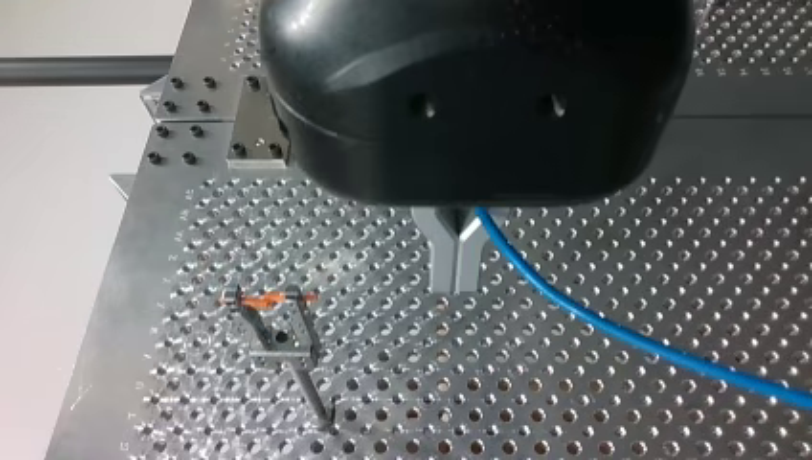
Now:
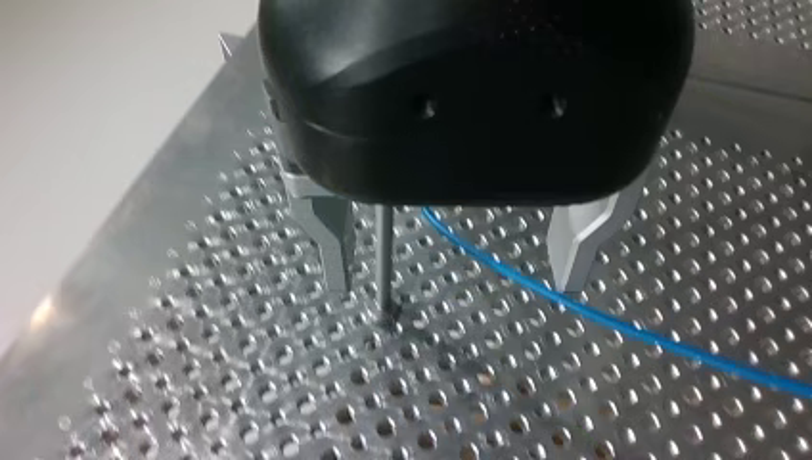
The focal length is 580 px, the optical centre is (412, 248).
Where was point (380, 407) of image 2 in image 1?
out of view
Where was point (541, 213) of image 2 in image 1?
[429, 289]
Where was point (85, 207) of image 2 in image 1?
[37, 383]
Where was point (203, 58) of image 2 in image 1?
[99, 198]
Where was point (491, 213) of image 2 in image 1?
[389, 300]
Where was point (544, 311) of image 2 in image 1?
[449, 378]
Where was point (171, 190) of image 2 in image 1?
[112, 356]
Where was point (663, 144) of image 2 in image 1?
hidden
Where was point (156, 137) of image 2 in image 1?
[79, 294]
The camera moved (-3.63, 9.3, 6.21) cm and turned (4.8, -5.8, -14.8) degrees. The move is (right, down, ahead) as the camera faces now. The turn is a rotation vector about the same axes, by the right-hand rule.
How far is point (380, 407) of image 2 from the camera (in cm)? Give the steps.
Match in image 1: out of view, so can't triangulate
Estimated depth ≈ 28.1 cm
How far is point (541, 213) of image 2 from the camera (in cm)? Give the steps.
Match in image 1: (429, 289)
Lens distortion: small
With the camera's turn undone = (429, 289) rotated by (-4.8, 5.8, 14.8) degrees = (470, 349)
Parallax in y = 349 - 213 = 136 px
Pixels from centre = 349 - 248 = 101 px
Depth = (focal length · move down - pixels from centre · move ahead) / parallax = (580 · 9.3 - 101 · 6.21) / 136 = (5394 - 627.21) / 136 = 4766.79 / 136 = 35.0 cm
